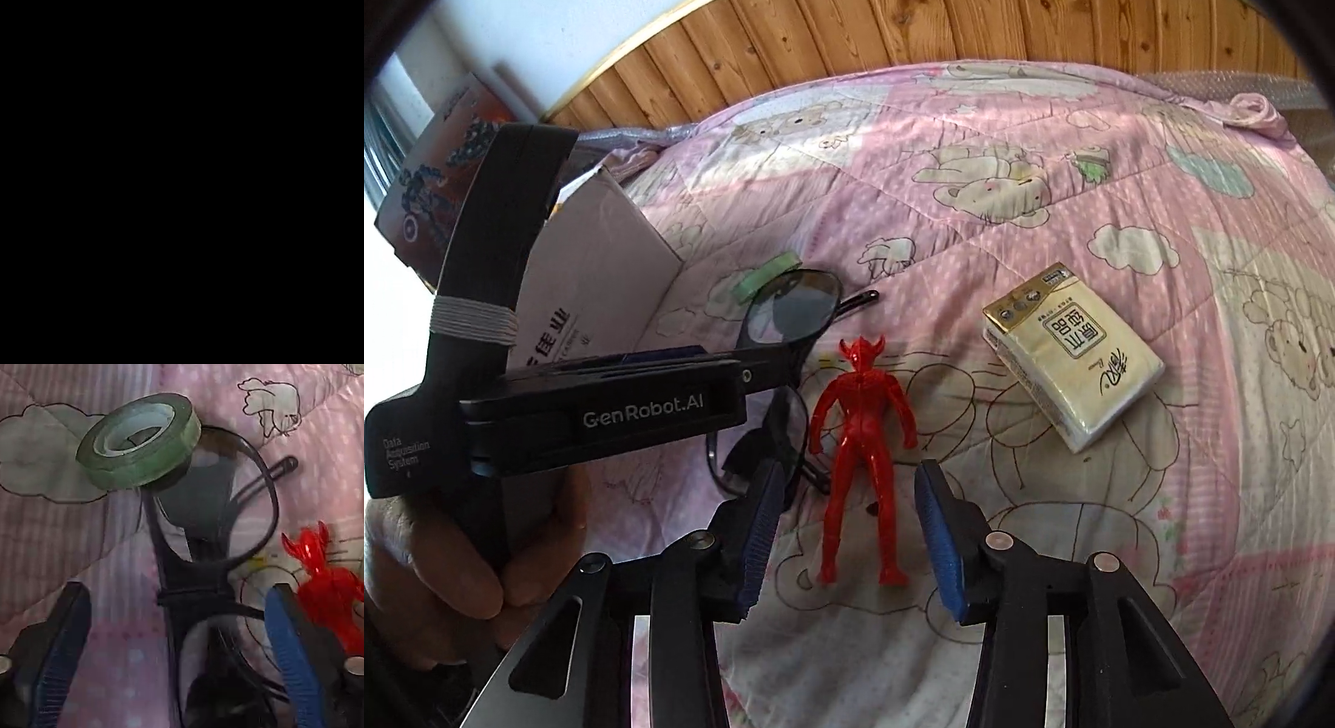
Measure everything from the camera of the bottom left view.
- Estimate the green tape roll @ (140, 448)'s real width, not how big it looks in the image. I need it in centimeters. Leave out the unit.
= 4.7
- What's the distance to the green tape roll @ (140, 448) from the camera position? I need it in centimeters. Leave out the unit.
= 13.6
